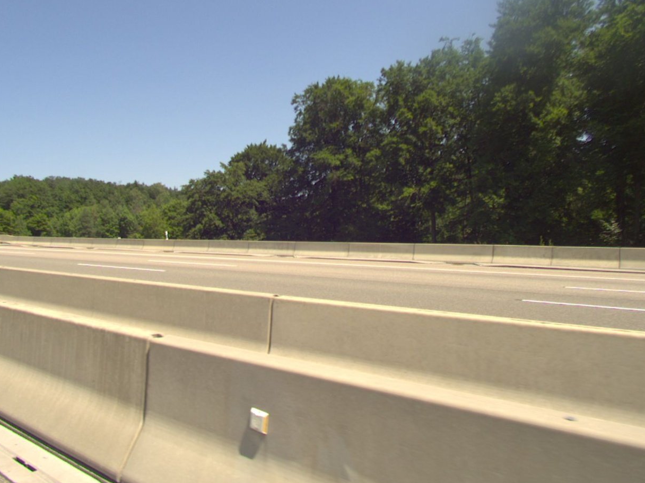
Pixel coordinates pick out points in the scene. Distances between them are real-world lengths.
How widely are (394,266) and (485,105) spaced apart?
39709mm

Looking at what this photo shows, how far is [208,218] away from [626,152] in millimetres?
44424

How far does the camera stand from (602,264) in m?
20.9

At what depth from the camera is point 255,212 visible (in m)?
68.2

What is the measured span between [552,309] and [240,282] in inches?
288

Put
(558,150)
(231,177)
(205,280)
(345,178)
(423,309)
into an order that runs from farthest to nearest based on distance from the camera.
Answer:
(231,177) > (345,178) > (558,150) > (205,280) > (423,309)

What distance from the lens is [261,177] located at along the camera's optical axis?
75.0 meters

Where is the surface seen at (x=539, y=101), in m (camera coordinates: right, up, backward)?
(17.94, 11.43, -46.39)

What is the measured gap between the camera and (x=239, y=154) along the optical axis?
7678cm

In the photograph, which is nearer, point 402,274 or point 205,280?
point 205,280

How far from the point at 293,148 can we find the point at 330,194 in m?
8.44

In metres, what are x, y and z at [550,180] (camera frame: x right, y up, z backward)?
(18.31, 4.83, -45.37)

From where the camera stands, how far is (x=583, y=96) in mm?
41613

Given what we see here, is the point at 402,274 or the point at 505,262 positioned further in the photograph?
the point at 505,262

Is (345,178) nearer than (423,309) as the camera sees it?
No

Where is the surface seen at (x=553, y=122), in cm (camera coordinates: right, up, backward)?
(1759, 900, -4295)

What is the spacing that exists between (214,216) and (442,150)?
2799 centimetres

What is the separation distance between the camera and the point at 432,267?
69.3 ft

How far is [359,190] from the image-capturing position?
60902 mm

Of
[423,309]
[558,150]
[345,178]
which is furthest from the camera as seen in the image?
[345,178]

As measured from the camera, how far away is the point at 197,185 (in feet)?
229

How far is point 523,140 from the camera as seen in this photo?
47.1 m

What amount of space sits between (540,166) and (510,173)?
3.24 metres
